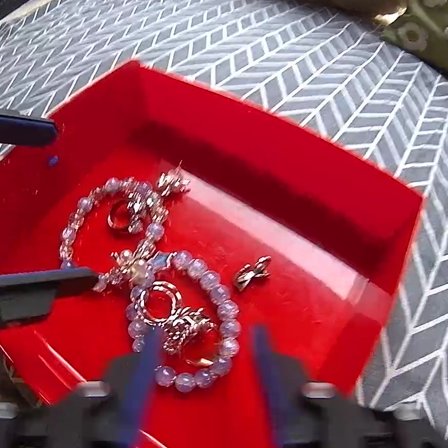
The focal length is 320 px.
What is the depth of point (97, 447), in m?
0.06
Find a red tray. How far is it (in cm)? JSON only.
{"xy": [308, 163], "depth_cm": 16.7}
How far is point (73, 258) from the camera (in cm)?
18.0
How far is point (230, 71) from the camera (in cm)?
26.3
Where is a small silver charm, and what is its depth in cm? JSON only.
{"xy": [251, 271], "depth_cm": 16.6}
